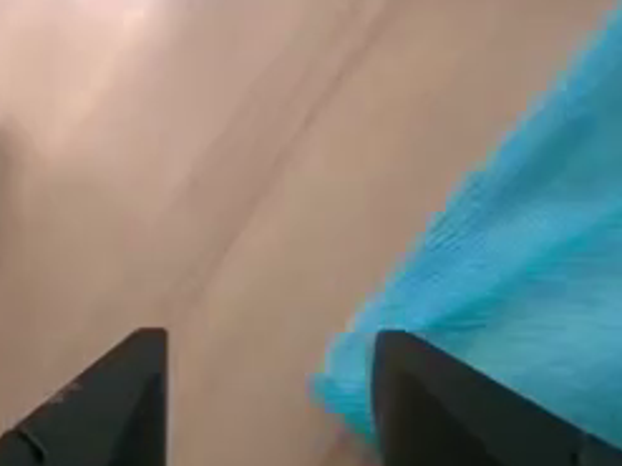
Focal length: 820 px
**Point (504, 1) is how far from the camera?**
~199 mm

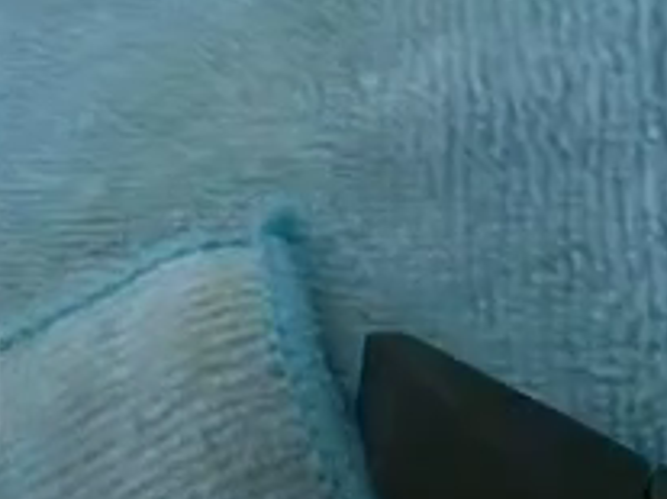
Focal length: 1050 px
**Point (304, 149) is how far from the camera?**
~123 mm

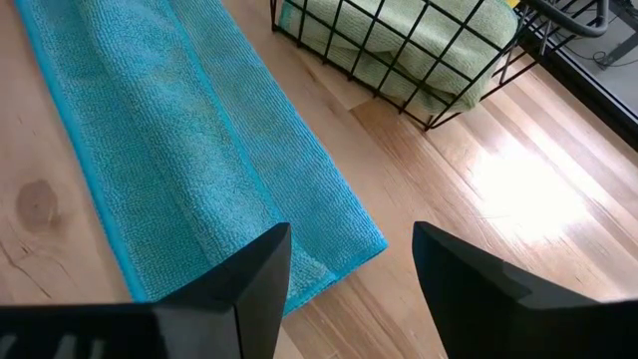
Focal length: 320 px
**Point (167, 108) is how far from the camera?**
~203 mm

